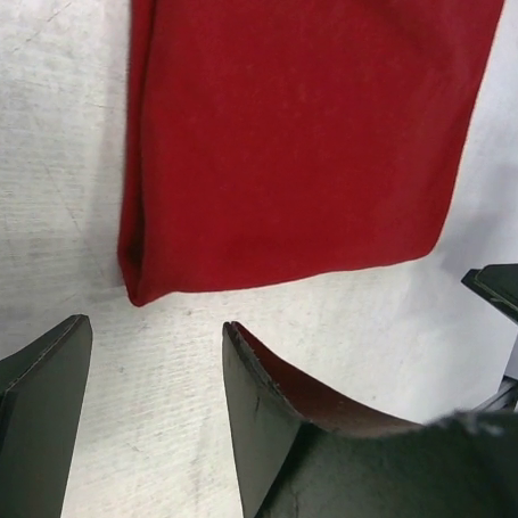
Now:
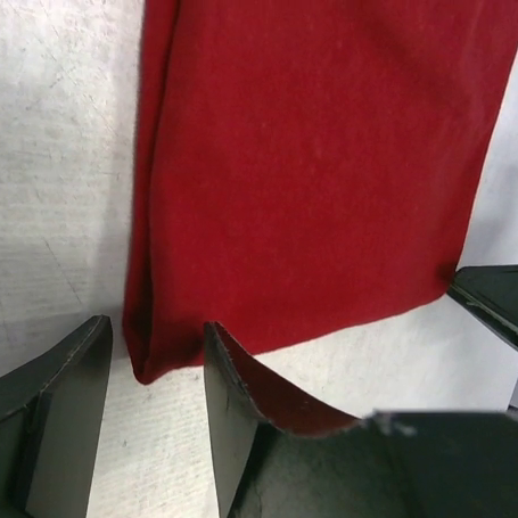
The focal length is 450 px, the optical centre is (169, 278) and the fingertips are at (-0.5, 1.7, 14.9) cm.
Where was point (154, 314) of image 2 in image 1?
[146, 243]
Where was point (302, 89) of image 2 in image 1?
[286, 34]
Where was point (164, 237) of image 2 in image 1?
[155, 169]
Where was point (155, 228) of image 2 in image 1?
[146, 162]
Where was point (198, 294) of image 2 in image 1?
[187, 226]
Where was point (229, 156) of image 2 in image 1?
[214, 96]
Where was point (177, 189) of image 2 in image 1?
[166, 124]
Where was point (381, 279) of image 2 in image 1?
[367, 227]
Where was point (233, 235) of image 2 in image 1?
[221, 171]
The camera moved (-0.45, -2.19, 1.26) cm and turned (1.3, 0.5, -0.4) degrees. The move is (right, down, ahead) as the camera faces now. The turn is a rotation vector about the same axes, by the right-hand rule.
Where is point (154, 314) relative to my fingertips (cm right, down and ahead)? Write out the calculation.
Same point in image 1: (146, 243)
Lens distortion: small
Without the rotation = (146, 243) rotated by (-1.3, -0.5, 0.4) degrees = (142, 253)
Parallax in y = 253 - 314 = -61 px
Pixels from centre = 253 - 278 = -25 px
Depth = (focal length * move down - pixels from centre * move ahead) / parallax = (450 * (-2.19) - (-25) * 1.26) / (-61) = (-985.5 - (-31.5)) / (-61) = -954 / (-61) = 15.6 cm
Right of the camera = (x - centre x) * depth / focal length = (154 - 169) * 15.6 / 450 = -0.5 cm
Down from the camera = (y - centre y) * depth / focal length = (314 - 278) * 15.6 / 450 = 1.2 cm
Offset = (right, down, depth) - fingertips = (-0.5, 1.2, 15.6) - (-0.5, 1.7, 14.9) = (0.0, -0.5, 0.7) cm
Is that point where the fingertips would close? maybe
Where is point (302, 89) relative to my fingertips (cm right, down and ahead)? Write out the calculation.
Same point in image 1: (286, 34)
Lens distortion: small
Without the rotation = (286, 34) rotated by (-1.3, -0.5, 0.4) degrees = (282, 48)
Parallax in y = 48 - 89 = -41 px
Pixels from centre = 48 - 278 = -230 px
Depth = (focal length * move down - pixels from centre * move ahead) / parallax = (450 * (-2.19) - (-230) * 1.26) / (-41) = (-985.5 - (-289.8)) / (-41) = -695.7 / (-41) = 17.0 cm
Right of the camera = (x - centre x) * depth / focal length = (302 - 169) * 17.0 / 450 = 5.0 cm
Down from the camera = (y - centre y) * depth / focal length = (89 - 278) * 17.0 / 450 = -7.1 cm
Offset = (right, down, depth) - fingertips = (5.0, -7.1, 17.0) - (-0.5, 1.7, 14.9) = (5.5, -8.8, 2.1) cm
Is that point where the fingertips would close? no
